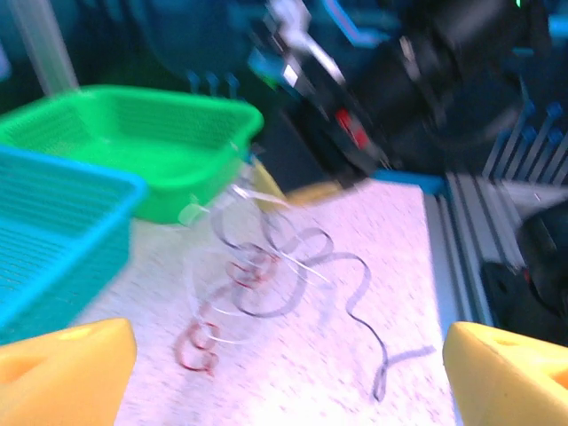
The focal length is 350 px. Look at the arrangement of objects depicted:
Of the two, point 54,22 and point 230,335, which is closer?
point 230,335

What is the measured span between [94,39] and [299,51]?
0.544m

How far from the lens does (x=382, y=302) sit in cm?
38.1

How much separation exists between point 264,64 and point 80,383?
23.0cm

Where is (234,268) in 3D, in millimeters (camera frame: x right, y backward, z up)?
(-60, -420, -68)

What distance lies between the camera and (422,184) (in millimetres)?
593

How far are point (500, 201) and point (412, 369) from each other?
347 millimetres

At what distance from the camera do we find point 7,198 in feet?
1.502

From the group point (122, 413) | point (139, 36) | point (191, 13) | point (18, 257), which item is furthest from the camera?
point (139, 36)

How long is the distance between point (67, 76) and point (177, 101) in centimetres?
23.6

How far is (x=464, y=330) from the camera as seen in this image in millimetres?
84

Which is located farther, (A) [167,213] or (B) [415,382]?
(A) [167,213]

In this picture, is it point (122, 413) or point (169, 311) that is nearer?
point (122, 413)

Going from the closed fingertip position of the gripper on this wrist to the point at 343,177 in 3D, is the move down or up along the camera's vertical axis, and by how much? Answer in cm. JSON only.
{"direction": "up", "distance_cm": 5.7}

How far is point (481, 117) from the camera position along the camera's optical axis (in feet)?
1.721

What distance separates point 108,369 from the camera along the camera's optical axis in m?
0.082

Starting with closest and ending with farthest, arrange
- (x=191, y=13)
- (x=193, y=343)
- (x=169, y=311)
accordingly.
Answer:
(x=193, y=343)
(x=169, y=311)
(x=191, y=13)

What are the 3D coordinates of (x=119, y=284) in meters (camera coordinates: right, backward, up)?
(-0.190, -0.397, -0.083)

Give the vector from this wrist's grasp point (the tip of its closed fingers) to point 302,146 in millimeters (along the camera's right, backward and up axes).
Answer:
(10, -126, 76)

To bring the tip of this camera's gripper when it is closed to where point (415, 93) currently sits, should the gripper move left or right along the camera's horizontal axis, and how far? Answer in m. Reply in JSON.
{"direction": "right", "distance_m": 0.074}

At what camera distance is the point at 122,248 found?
38.3 centimetres

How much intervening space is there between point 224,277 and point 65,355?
34.2cm

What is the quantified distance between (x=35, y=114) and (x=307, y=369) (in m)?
0.575

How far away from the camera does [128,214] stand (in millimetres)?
348

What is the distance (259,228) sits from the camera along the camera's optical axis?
479mm

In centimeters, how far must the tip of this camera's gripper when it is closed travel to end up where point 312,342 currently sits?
26.8

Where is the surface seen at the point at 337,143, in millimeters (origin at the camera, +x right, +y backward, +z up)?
(29, -189, 38)
